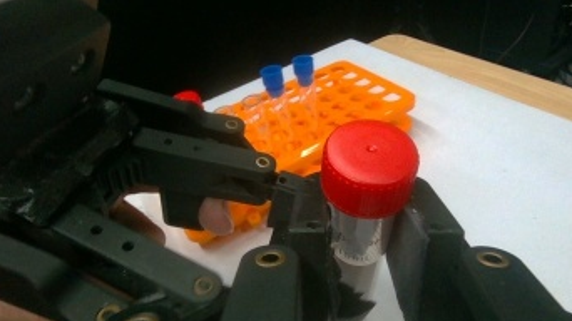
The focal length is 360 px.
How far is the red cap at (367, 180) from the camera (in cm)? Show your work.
Actual size ≈ 2.0 cm
Edge pixels: (363, 216), (375, 121)
Apparent size = √((375 - 363)² + (216 - 121)²) = 96 px
Distance = focal length · actual size / apparent size = 360 · 2.0 / 96 = 7.5 cm
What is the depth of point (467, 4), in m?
1.40
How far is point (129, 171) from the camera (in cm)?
13.6
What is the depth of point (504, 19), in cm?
136.0
